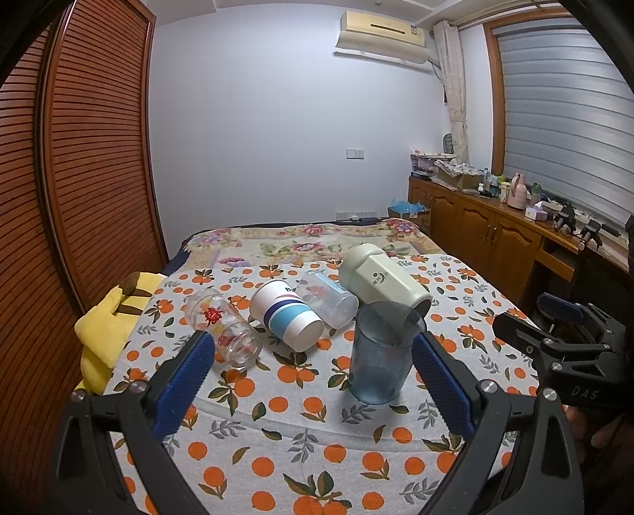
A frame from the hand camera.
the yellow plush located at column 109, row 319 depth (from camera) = 412 mm
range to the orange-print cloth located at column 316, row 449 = 185 mm
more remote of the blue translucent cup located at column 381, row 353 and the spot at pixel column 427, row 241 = The spot at pixel column 427, row 241
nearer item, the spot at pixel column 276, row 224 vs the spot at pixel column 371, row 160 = The spot at pixel column 276, row 224
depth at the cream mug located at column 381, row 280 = 341 mm
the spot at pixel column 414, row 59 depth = 1767 mm
